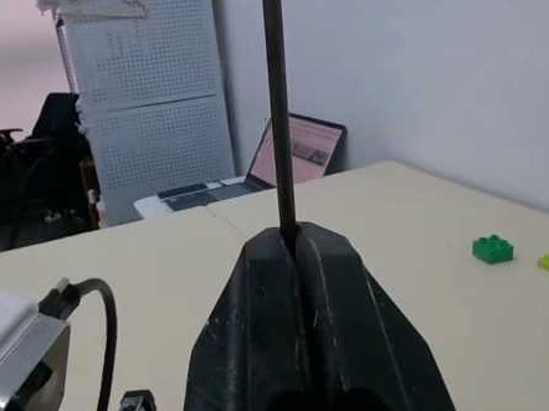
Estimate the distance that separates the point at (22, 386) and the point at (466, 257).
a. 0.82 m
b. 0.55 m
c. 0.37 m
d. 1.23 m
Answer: b. 0.55 m
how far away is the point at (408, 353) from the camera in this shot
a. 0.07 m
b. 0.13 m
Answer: a. 0.07 m
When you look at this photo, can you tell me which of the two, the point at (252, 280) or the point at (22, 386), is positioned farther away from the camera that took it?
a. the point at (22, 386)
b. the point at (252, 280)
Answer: a. the point at (22, 386)
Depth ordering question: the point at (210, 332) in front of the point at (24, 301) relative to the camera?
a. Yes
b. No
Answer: a. Yes
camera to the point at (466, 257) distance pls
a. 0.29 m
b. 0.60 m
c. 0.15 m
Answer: b. 0.60 m
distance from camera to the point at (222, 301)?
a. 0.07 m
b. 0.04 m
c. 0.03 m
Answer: a. 0.07 m
